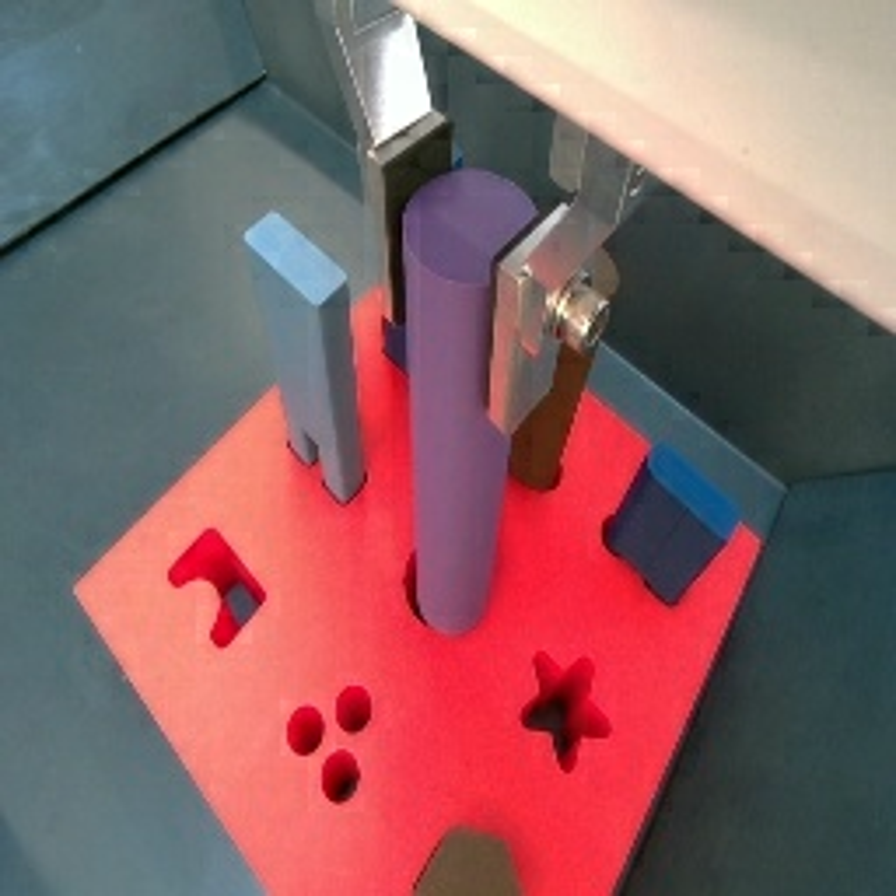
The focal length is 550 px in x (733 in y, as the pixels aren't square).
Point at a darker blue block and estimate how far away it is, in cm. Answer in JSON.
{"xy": [670, 519], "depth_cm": 22.4}
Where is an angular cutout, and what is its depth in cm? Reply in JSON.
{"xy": [211, 558], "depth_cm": 26.7}
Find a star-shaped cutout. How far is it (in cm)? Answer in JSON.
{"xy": [565, 708], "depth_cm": 26.9}
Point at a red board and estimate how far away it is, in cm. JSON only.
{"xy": [432, 736], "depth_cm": 22.2}
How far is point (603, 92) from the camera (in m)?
0.071
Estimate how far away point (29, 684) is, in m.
0.270
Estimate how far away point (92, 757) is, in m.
0.258
